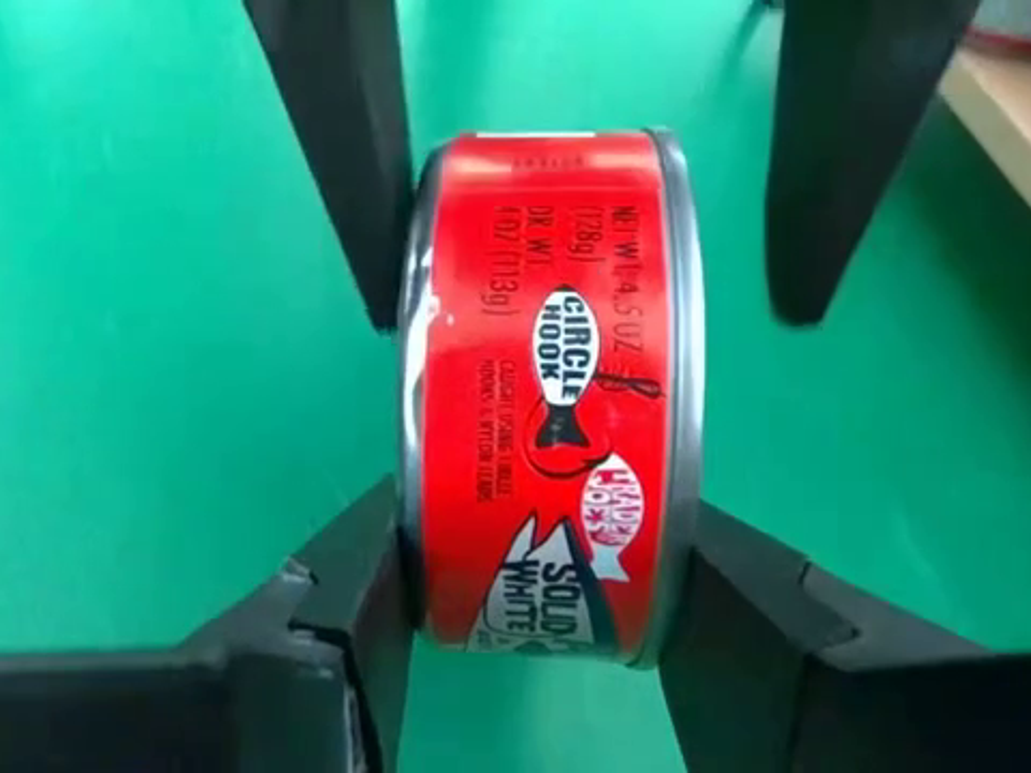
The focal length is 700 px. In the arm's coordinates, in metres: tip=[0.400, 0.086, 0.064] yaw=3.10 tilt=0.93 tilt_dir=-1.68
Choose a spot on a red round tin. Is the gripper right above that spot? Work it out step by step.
Red round tin: at (540, 387)
Going straight down, the gripper lands at: (526, 504)
Error right in the picture ≈ -0.005 m
Error up in the picture ≈ -0.001 m
Picture right, in the arm's axes = (cos(yaw), sin(yaw)) = (cos(3.10), sin(3.10)) = (-0.999, 0.042)
Picture up, in the arm's axes = (-sin(yaw), cos(yaw)) = (-0.042, -0.999)
Move = error right · picture right + error up · picture up = -0.005 · (-0.999, 0.042) + (-0.001) · (-0.042, -0.999) = (0.005, 0.001) m
New position = tip + move = (0.400, 0.086) + (0.005, 0.001) = (0.405, 0.087) m
Distance to move = √(0.005² + 0.001²) = 0.005 m
Lined up (within 0.02 m)? 0.005 < 0.02, so yes
